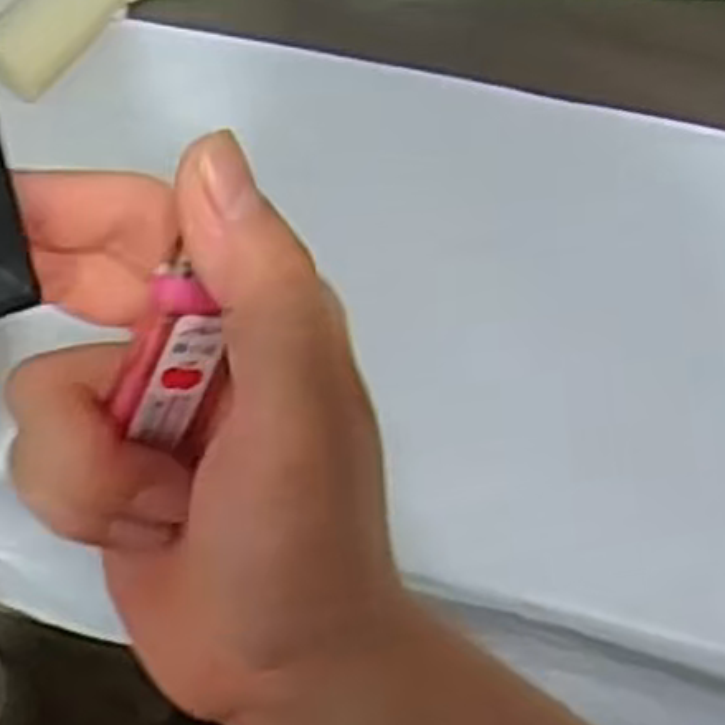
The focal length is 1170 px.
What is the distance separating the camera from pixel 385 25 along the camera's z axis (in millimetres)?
662

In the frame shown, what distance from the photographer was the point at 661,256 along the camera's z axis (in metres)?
0.555

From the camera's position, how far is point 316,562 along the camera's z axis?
0.239 m

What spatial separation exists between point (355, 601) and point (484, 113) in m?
0.385

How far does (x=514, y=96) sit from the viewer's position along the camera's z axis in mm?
581

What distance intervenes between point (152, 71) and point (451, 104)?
0.503 ft

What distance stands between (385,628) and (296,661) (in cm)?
1.9

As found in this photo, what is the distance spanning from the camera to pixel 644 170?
0.559m

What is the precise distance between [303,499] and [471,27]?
489mm

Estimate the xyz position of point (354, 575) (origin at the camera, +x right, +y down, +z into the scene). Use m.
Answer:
(-0.001, 0.043, 0.246)

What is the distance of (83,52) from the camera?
599 mm

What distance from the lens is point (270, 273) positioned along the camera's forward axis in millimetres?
217

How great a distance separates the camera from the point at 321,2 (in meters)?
0.652

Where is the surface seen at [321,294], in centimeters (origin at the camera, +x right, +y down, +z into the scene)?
(-0.7, -1.3, 22.5)

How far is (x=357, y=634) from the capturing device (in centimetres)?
24.9

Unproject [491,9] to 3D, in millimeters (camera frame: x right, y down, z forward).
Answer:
(74, -205, 658)

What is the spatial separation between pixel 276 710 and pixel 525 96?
39.1 cm
